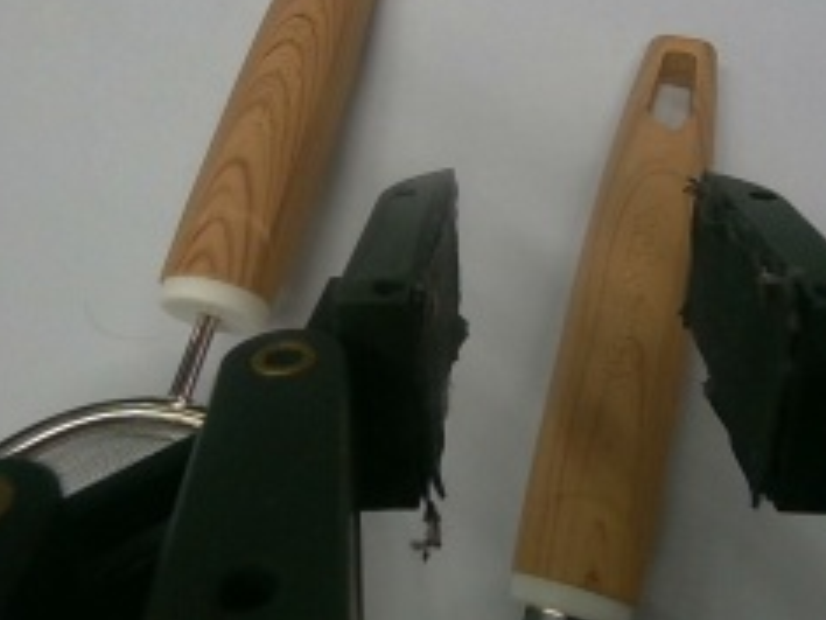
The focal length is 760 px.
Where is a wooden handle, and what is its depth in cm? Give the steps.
Position in the image: (260, 176)
Opposite edges: (233, 91), (338, 130)
Size in pixels = sqrt((338 - 233)^2 + (130 - 91)^2) = 112 px
Real size: about 2.3 cm
Depth = focal length * real size / size in pixels = 760 * 2.3 / 112 = 15.6 cm
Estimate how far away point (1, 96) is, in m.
0.19
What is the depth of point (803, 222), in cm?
8.8
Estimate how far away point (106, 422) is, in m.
0.14
